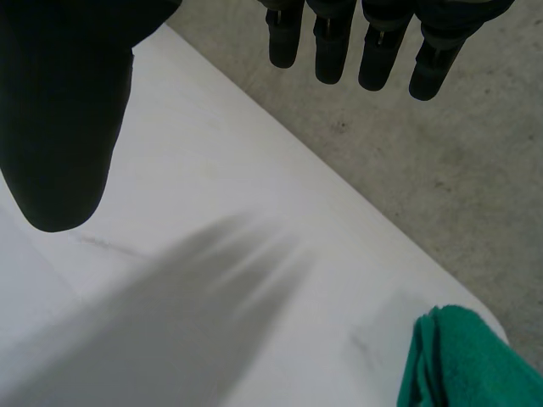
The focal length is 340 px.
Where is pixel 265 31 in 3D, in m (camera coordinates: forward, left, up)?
(0.659, 0.005, 0.335)

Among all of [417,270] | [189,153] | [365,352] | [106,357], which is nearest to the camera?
[106,357]

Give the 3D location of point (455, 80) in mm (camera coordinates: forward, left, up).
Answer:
(542, -305, 197)

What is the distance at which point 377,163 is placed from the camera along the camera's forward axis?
24.56 inches

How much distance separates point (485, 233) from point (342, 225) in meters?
0.291

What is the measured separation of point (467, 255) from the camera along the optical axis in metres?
0.592

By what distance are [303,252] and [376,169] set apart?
1.134 ft

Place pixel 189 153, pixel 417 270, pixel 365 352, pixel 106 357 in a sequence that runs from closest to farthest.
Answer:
pixel 106 357 → pixel 365 352 → pixel 189 153 → pixel 417 270

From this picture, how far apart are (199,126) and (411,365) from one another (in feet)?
1.146

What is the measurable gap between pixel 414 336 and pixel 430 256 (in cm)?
31.0

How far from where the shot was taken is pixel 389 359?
297 mm

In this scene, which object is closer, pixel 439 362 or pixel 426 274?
pixel 439 362

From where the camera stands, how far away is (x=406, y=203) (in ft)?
2.025

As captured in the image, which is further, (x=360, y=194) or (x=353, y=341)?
(x=360, y=194)

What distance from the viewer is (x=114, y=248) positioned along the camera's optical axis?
8.38 inches

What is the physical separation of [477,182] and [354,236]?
0.265 metres

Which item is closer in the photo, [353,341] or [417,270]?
[353,341]

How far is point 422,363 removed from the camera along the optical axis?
0.966 feet

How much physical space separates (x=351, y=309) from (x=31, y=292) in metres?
0.259

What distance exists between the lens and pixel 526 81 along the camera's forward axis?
50.4 centimetres

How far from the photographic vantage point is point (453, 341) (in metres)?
0.297

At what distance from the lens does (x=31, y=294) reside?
0.542 ft

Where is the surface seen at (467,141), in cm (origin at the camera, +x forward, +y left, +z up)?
(55.3, -33.3, 9.9)
